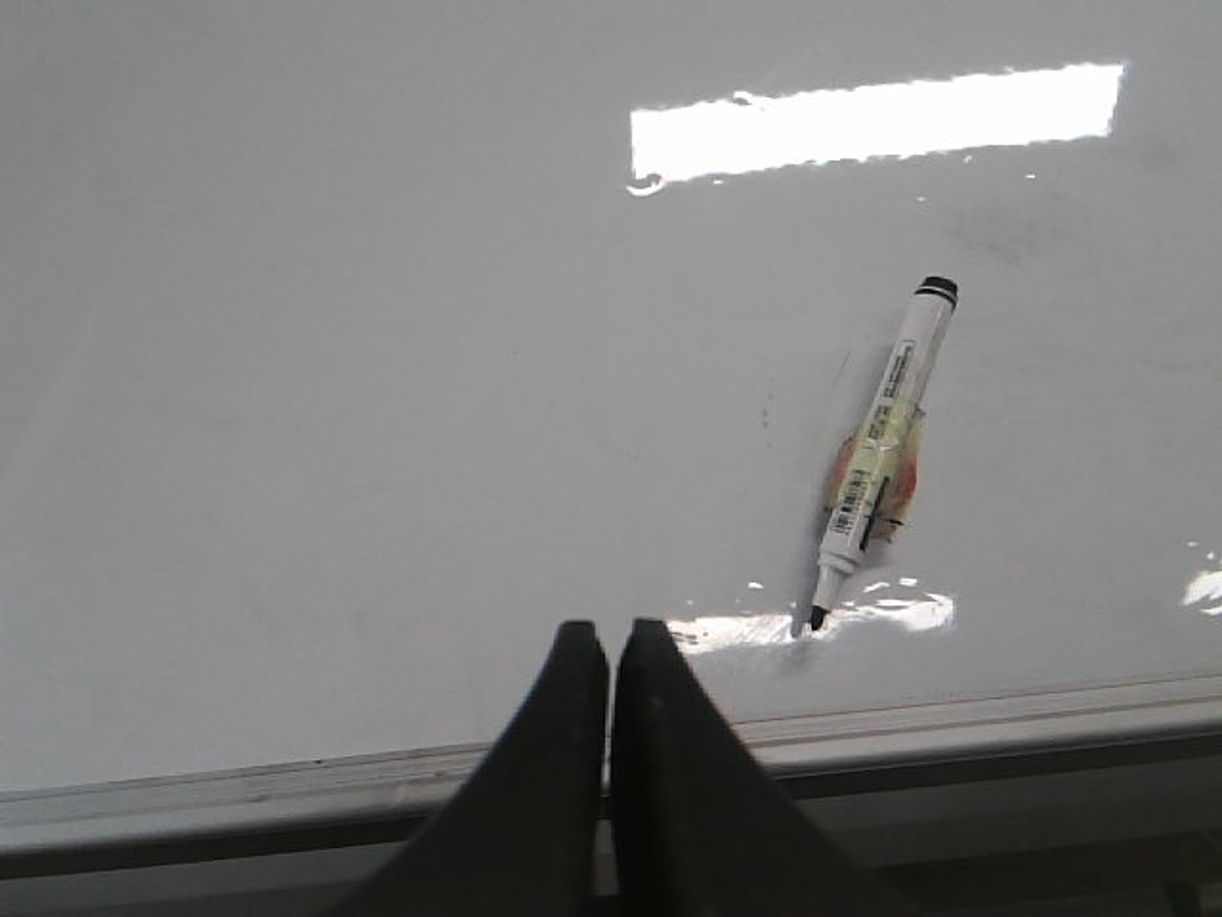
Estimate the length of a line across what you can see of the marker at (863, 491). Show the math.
Physical span ≈ 13.8 cm
Edge pixels: (812, 626), (944, 280)
Span in pixels = √((944 - 812)² + (626 - 280)²) = 370 px
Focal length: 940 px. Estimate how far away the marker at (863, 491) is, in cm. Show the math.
Depth = focal length · physical span / span in pixels = 940 · 13.8 / 370 = 35.1 cm
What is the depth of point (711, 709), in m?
0.090
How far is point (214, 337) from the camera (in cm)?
36.5
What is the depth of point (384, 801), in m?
0.313
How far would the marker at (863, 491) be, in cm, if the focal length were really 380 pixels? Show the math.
Depth = focal length · physical span / span in pixels = 380 · 13.8 / 370 = 14.2 cm
